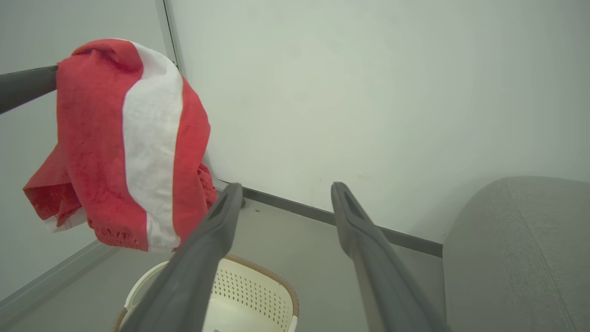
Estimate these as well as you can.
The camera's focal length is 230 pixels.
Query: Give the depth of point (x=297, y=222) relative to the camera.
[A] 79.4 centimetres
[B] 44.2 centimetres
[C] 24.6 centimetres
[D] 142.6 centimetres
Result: A
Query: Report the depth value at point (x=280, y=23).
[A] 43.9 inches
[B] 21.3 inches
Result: B
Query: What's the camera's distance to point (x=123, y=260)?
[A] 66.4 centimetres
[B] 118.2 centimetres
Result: A
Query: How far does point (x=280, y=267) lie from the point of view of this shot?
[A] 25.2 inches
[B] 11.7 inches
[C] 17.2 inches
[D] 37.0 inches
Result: A
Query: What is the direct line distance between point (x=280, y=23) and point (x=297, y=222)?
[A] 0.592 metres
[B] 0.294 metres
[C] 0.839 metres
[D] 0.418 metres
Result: A
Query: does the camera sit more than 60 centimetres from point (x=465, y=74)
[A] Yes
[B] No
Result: B
